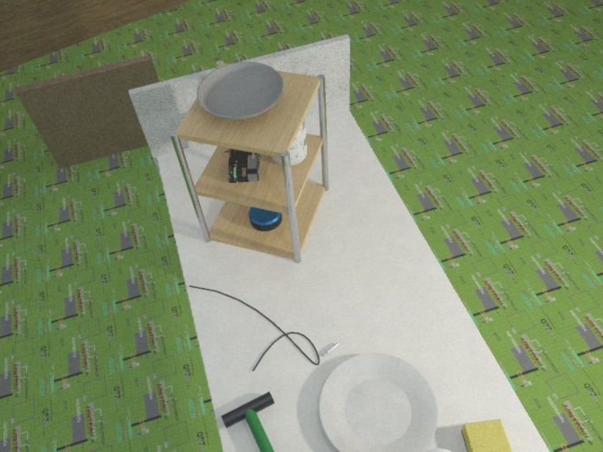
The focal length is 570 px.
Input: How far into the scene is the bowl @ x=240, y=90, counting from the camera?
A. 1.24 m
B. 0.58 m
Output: A.
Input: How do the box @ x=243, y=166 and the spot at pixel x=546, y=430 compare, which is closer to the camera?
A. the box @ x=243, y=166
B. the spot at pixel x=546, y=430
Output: A.
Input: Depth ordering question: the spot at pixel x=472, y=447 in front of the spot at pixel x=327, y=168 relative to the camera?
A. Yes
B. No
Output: A.
